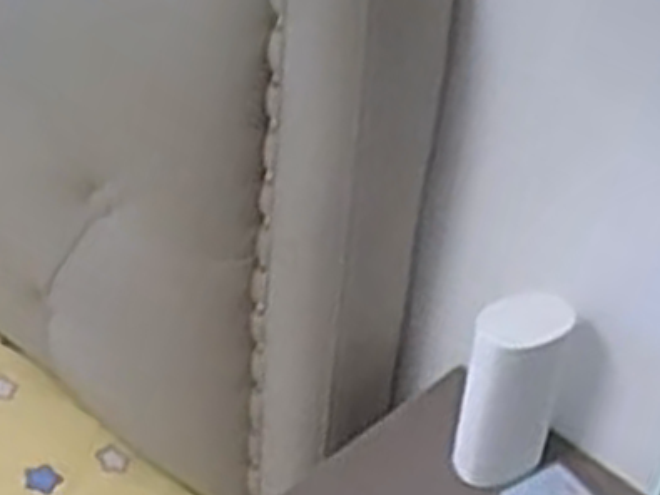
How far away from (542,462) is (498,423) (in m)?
0.085

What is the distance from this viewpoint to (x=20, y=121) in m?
1.020

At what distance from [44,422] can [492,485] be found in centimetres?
46.7

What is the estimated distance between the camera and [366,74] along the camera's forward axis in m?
0.795

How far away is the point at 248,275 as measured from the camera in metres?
0.974

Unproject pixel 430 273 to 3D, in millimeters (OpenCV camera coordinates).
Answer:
(73, 19, 967)

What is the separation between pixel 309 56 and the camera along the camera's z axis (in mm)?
814

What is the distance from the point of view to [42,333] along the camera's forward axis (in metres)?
1.185

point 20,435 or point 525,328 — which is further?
point 20,435

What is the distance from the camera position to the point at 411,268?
0.977 meters

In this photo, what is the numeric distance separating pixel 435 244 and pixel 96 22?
0.949 feet

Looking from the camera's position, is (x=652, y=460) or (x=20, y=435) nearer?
(x=652, y=460)

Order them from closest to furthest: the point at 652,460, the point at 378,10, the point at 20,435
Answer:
the point at 378,10, the point at 652,460, the point at 20,435

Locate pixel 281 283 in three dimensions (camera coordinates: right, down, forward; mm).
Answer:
(-35, 26, 949)

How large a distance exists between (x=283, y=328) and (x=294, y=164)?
0.153 metres

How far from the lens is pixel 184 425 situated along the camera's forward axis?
115.9 cm

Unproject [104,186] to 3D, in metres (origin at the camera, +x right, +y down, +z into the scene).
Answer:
(-0.168, -0.045, 0.974)

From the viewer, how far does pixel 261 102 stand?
0.863m

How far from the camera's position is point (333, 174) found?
85.1cm

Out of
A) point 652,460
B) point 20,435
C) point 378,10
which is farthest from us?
point 20,435

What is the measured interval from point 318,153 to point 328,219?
0.164 feet

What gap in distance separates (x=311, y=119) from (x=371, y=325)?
0.633 feet
